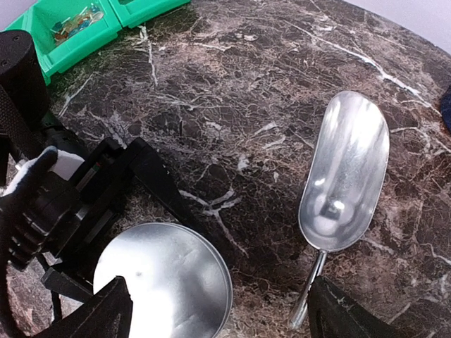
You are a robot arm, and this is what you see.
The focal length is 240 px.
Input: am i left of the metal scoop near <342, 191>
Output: Yes
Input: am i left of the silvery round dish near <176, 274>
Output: No
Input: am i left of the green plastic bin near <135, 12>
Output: No
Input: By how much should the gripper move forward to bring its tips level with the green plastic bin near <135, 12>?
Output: 25.9 centimetres
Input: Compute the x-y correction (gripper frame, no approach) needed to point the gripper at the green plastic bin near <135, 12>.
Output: Left: 11.1 centimetres and up: 16.2 centimetres
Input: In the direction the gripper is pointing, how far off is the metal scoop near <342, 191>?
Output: 7.1 centimetres
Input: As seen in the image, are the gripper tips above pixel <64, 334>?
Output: Yes
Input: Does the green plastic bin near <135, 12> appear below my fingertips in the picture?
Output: No
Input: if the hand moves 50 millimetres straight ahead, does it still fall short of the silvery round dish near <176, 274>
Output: No
